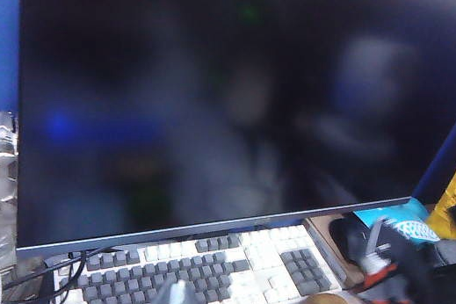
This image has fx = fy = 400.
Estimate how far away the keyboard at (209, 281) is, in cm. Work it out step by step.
Actual size ≈ 42.9 cm
Edge pixels: (65, 301), (328, 266)
Apparent size = sqrt((328 - 65)^2 + (301 - 266)^2) = 265 px
Depth = focal length * actual size / apparent size = 400 * 42.9 / 265 = 64.8 cm
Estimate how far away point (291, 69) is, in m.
0.419
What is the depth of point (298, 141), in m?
0.489
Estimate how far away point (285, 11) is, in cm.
37.6
